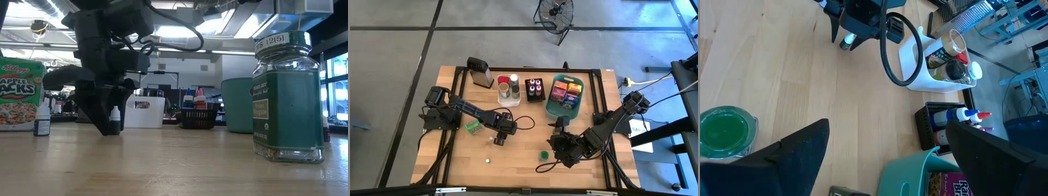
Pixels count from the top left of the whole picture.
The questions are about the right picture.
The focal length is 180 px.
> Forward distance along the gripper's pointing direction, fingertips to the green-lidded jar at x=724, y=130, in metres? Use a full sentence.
Looking down the gripper's axis, the fingertips are behind the green-lidded jar at x=724, y=130 by 0.033 m.
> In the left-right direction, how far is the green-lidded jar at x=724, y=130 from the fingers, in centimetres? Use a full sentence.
I need to move sideways to line up with the green-lidded jar at x=724, y=130, and the move is 13.6 cm left.
